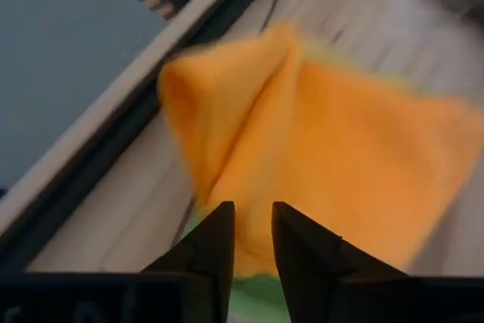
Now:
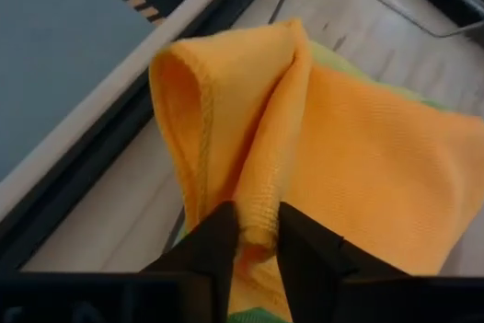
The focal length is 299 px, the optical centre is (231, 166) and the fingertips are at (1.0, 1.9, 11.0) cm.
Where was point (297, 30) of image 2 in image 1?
[288, 35]
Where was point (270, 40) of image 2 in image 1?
[258, 51]
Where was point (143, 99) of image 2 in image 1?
[150, 95]
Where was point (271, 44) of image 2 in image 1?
[259, 55]
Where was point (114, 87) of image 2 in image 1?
[123, 88]
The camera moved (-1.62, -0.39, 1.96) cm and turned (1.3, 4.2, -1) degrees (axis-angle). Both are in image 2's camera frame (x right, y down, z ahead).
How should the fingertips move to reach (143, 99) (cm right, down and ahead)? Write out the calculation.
Match in image 1: (150, 95)
Lens distortion: small
With the camera's turn undone = (150, 95) rotated by (-1.3, -4.2, 1) degrees = (128, 99)
Parallax in x = 128 - 143 = -15 px
Pixels from centre = 128 - 231 = -103 px
Depth = (focal length * move right - pixels from centre * move ahead) / parallax = (299 * (-1.62) - (-103) * 1.96) / (-15) = (-484.38 - (-201.88)) / (-15) = -282.5 / (-15) = 18.8 cm
Right of the camera = (x - centre x) * depth / focal length = (143 - 231) * 18.8 / 299 = -5.5 cm
Down from the camera = (y - centre y) * depth / focal length = (99 - 166) * 18.8 / 299 = -4.2 cm
Offset = (right, down, depth) - fingertips = (-5.5, -4.2, 18.8) - (1.0, 1.9, 11.0) = (-6.5, -6.1, 7.8) cm
If I closed now, would that point be between the fingertips? no
